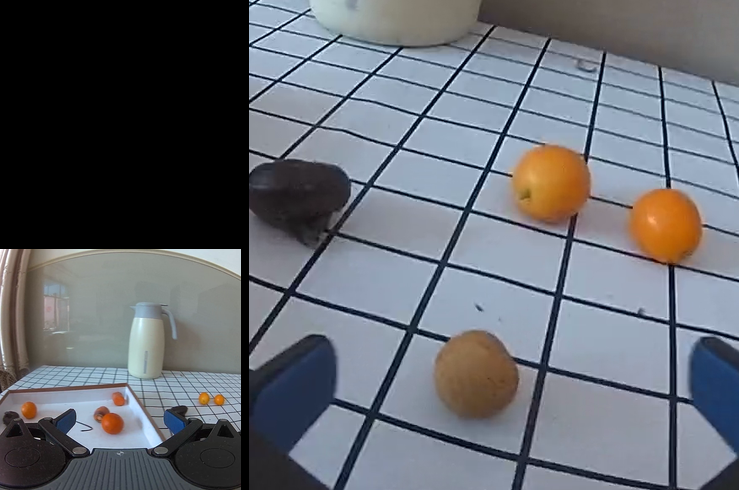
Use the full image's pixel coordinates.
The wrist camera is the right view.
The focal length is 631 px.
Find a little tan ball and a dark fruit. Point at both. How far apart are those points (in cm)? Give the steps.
Little tan ball: pixel (474, 373), depth ≈ 17.6 cm
Dark fruit: pixel (297, 193), depth ≈ 23.0 cm
Difference in the image plane ≈ 8.8 cm
Depth difference = 23.0 − 17.6 = 5.4 cm
Total distance = √(difference in the image plane² + depth difference²) = √(8.8² + 5.4²) = 10.3 cm
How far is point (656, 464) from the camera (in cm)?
18.2
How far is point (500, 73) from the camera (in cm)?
42.9
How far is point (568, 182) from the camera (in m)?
0.27
